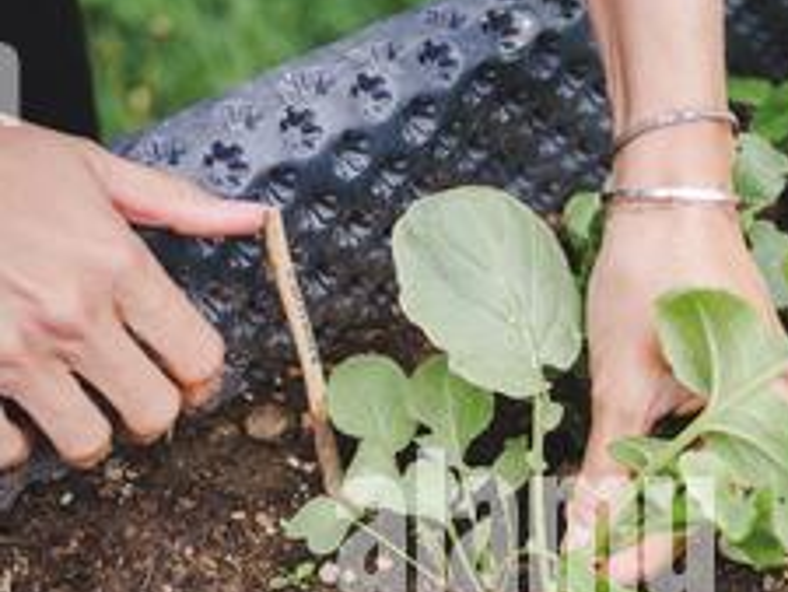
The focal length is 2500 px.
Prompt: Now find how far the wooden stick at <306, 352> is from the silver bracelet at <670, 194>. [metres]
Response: Close to 0.167 m.

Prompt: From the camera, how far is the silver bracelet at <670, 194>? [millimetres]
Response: I'd estimate 1045 mm.

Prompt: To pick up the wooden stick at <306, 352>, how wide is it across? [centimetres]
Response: Approximately 0.9 cm.

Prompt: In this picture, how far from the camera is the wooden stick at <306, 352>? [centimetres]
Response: About 105.4 cm.

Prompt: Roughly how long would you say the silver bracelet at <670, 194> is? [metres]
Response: Looks like 0.056 m.

